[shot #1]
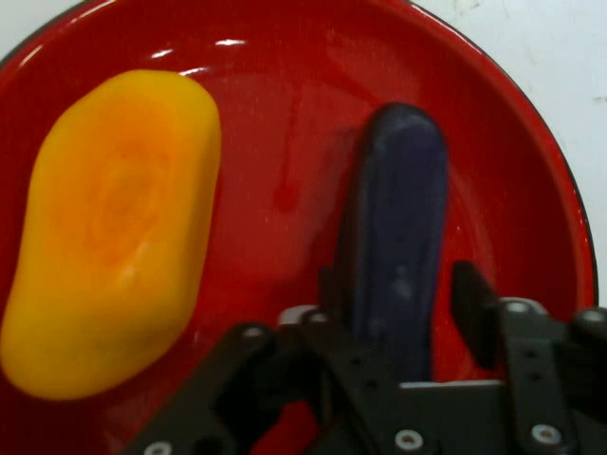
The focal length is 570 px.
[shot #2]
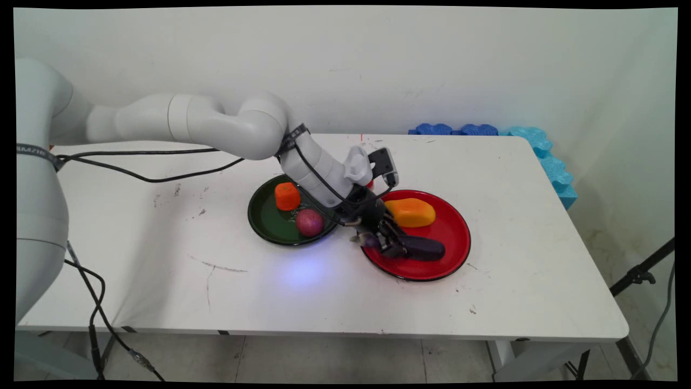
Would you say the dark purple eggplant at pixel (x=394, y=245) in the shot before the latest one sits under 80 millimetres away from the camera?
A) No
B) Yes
A
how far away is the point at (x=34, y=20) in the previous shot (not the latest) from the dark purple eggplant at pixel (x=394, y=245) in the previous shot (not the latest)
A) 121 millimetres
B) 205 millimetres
B
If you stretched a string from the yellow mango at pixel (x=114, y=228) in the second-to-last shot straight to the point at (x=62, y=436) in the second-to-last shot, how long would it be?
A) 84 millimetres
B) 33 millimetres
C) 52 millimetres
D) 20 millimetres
A
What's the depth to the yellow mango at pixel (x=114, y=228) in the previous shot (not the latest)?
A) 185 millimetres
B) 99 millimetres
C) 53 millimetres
A
